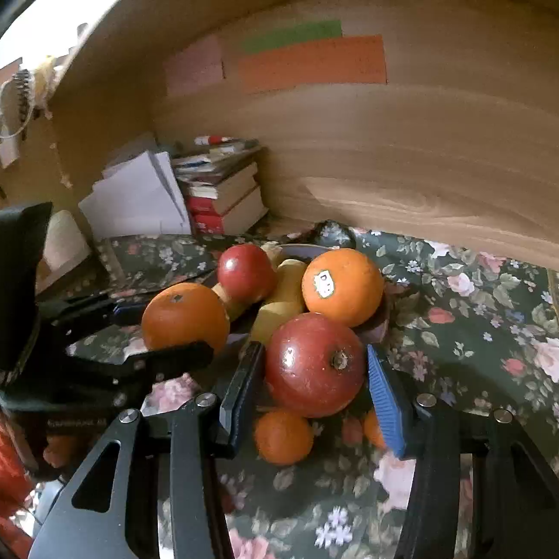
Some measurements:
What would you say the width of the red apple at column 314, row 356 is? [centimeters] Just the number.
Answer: 4.5
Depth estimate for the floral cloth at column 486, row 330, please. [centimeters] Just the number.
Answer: 20.9
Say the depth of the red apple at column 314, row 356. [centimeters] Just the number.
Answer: 10.2
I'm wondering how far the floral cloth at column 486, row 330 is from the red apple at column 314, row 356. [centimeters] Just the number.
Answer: 19.5
